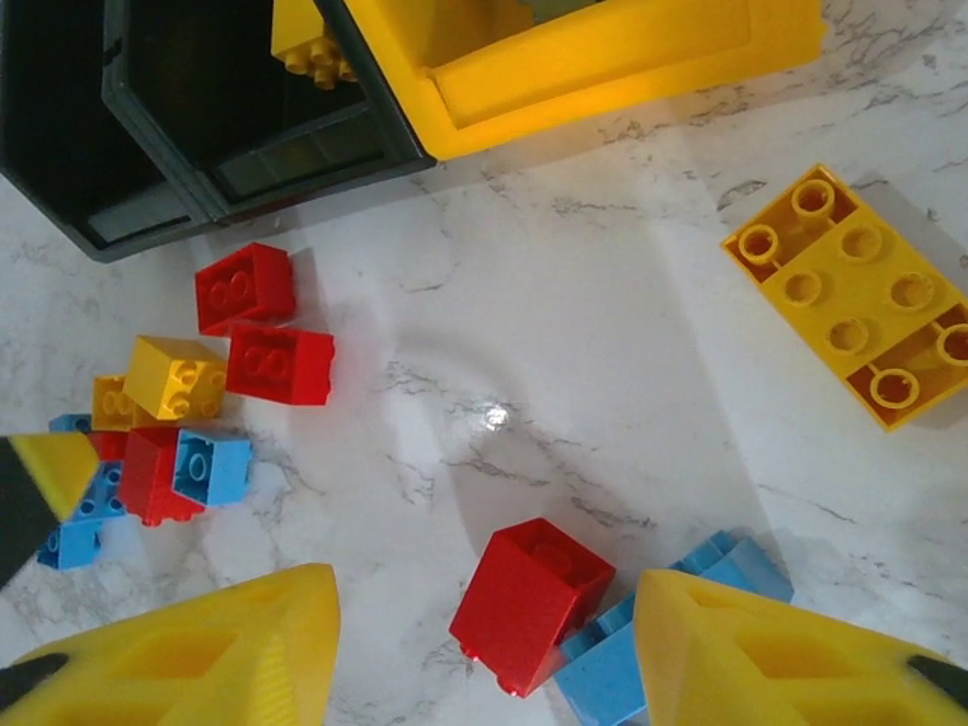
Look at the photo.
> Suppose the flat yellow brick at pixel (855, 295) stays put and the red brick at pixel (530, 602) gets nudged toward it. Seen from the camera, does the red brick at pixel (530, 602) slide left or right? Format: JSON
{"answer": "right"}
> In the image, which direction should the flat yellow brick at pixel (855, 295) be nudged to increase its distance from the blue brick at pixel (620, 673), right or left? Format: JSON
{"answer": "right"}
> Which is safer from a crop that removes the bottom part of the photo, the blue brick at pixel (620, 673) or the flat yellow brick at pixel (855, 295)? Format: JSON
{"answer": "the flat yellow brick"}
